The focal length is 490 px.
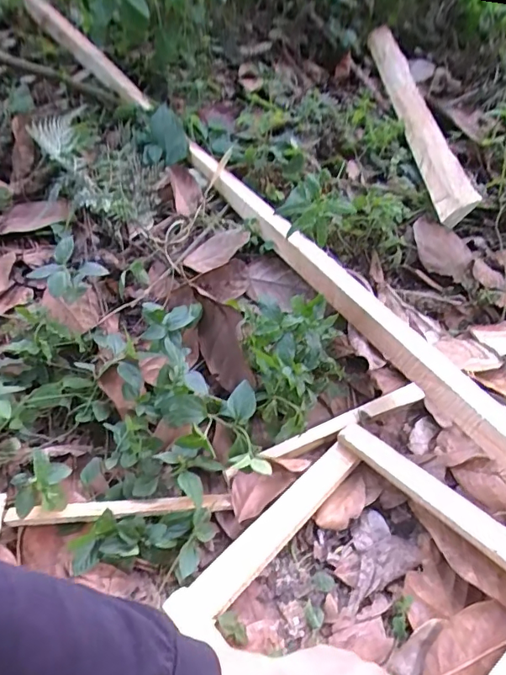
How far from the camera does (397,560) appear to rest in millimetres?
472

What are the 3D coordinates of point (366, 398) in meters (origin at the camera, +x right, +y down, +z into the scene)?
(0.135, 0.072, 0.576)

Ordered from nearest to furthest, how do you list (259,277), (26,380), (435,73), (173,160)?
(26,380) → (259,277) → (173,160) → (435,73)

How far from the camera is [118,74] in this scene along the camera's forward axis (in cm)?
91.5

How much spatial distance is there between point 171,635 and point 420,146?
0.732 metres

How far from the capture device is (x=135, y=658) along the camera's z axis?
258 mm

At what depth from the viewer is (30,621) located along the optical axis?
23.3 centimetres

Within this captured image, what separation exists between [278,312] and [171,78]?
472mm

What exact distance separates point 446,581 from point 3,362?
0.519m

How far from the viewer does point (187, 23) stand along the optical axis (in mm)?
845

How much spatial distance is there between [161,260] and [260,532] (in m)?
0.359

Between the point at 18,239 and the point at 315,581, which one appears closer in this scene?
the point at 315,581

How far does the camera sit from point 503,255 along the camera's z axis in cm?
67.8

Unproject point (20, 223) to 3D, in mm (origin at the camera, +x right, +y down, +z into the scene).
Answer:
(-336, -165, 703)

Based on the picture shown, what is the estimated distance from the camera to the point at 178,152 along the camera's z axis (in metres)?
0.726

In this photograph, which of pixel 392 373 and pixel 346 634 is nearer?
pixel 346 634

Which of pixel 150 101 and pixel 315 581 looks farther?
pixel 150 101

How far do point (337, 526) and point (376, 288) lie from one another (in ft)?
1.026

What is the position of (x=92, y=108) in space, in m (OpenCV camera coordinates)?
(-0.271, -0.385, 0.818)

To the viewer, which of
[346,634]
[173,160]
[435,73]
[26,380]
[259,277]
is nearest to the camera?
[346,634]

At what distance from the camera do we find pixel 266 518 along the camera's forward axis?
48.4cm

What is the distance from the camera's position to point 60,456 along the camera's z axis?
1.649 ft

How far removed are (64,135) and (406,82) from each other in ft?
1.965
